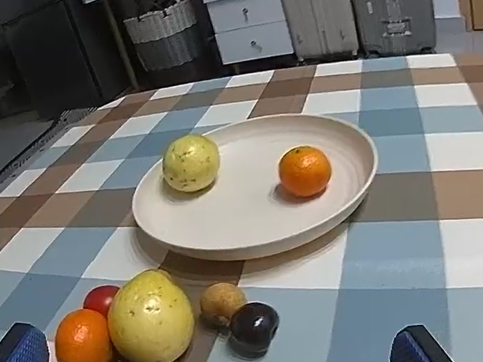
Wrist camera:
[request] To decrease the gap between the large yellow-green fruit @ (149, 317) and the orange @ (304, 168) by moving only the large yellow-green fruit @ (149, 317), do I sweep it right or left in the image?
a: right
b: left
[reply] a: right
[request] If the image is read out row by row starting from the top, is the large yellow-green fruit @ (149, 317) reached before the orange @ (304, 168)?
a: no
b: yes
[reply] a: no
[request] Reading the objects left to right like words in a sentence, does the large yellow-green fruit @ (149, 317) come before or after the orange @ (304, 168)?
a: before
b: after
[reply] a: before
